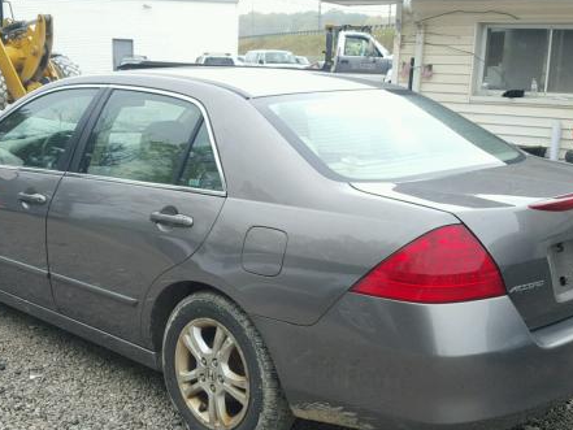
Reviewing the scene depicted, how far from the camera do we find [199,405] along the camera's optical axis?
3334mm

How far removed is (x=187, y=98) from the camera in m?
3.54

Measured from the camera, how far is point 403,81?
1130 cm

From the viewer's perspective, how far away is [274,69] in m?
4.14

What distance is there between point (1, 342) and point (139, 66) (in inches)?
70.3

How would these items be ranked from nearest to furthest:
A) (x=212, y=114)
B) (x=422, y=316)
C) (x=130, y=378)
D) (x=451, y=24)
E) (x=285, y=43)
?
(x=422, y=316) < (x=212, y=114) < (x=130, y=378) < (x=451, y=24) < (x=285, y=43)

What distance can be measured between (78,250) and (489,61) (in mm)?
8208

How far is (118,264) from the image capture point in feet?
11.6

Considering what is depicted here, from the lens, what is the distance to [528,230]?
270 centimetres

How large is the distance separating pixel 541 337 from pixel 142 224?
1695 millimetres

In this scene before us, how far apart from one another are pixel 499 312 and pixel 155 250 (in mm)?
1470

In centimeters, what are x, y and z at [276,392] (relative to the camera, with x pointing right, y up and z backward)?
(-4, -67, -299)

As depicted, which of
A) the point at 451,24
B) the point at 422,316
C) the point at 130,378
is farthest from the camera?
the point at 451,24

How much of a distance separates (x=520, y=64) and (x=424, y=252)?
8646mm

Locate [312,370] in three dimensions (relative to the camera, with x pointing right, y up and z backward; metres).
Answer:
(0.09, -0.56, -2.82)

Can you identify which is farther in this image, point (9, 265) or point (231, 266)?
point (9, 265)

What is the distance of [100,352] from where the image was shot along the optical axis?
14.3 feet

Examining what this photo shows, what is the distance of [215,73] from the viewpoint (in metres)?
3.85

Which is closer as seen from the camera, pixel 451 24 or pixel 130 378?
pixel 130 378

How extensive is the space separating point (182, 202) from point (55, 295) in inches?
43.5

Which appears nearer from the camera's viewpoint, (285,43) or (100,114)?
(100,114)

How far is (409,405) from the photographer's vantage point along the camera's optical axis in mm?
2625

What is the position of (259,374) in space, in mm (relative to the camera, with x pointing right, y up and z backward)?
(-103, -604, -2988)
